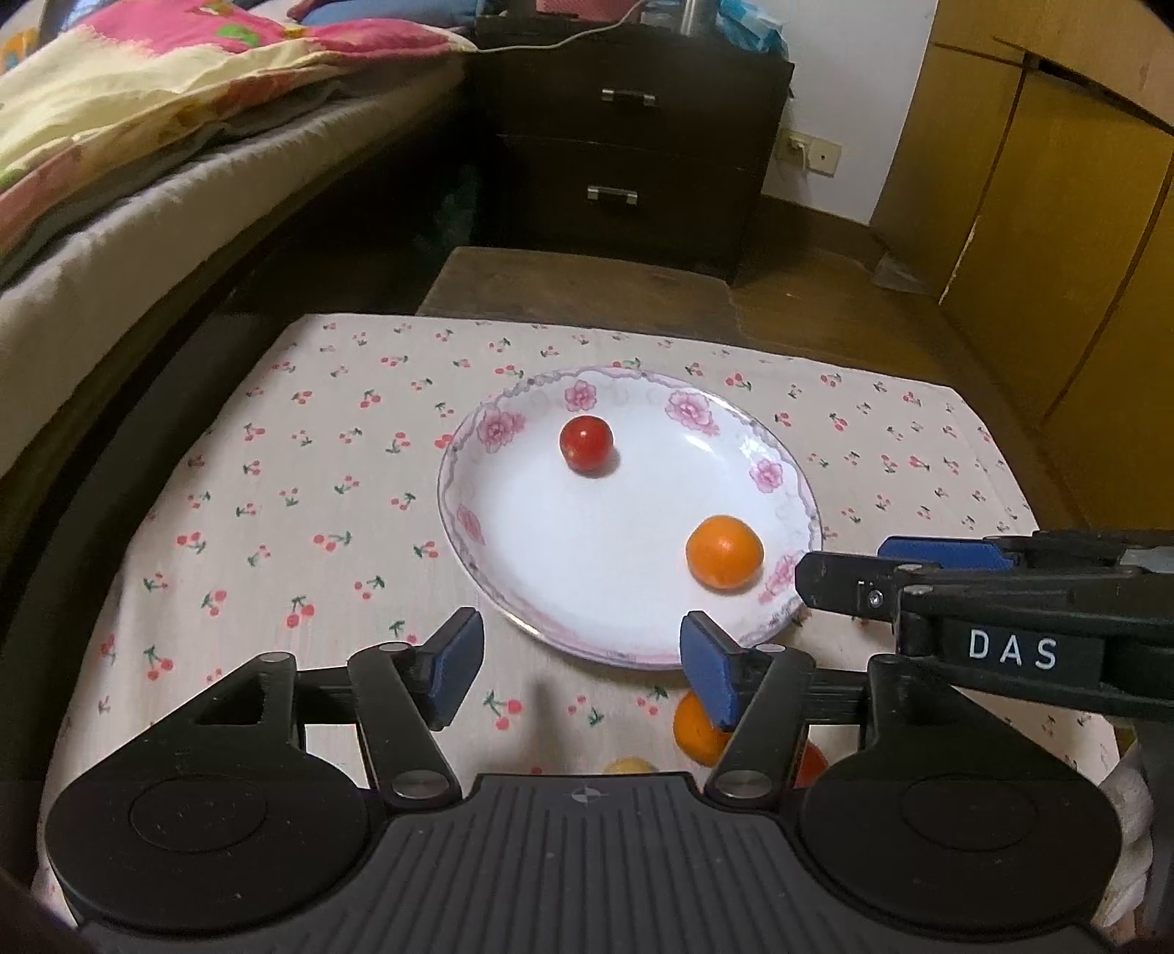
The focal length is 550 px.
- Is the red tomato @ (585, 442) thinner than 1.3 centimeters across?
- no
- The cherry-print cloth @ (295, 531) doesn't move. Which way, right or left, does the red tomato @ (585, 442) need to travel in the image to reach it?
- left
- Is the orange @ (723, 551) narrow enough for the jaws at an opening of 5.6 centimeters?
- yes
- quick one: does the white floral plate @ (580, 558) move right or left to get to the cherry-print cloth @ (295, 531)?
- left
